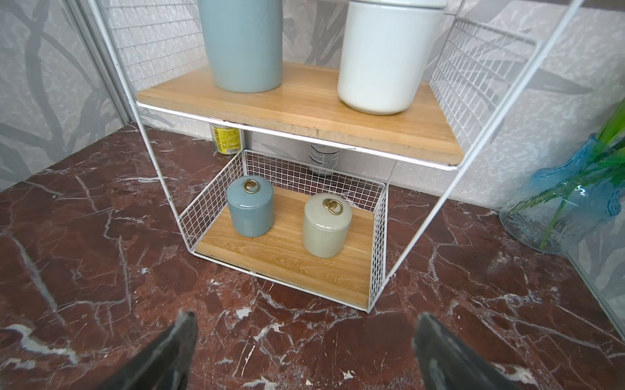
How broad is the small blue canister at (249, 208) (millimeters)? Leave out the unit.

71

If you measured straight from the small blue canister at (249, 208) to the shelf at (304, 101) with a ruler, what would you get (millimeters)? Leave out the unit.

182

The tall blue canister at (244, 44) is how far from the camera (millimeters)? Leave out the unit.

208

